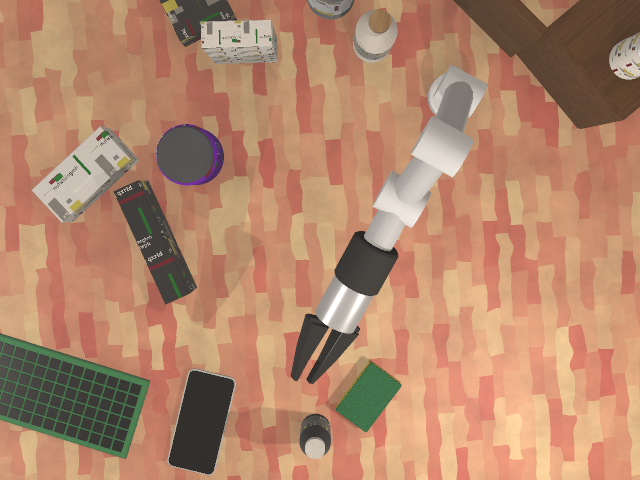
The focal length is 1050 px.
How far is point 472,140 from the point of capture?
4.310 feet

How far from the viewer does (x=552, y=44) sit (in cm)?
142.9

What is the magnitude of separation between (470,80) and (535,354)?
45.8cm

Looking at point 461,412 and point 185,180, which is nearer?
point 185,180

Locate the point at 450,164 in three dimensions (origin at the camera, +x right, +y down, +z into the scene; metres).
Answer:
(0.162, -0.094, 1.307)

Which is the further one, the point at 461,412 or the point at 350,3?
the point at 461,412

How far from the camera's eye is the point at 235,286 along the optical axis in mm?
1661

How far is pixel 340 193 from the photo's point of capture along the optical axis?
165.2cm

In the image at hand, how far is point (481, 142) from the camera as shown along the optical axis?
1.647 meters

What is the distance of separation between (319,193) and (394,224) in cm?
26.7

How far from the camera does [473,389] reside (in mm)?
1668

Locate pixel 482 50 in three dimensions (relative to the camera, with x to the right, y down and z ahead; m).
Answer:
(0.254, -0.296, 1.639)

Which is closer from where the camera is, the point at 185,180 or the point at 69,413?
the point at 185,180

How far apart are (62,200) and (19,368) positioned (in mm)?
285

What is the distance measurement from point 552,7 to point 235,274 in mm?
648

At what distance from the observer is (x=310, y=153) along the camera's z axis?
1.649 meters

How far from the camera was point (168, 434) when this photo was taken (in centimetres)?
167.4
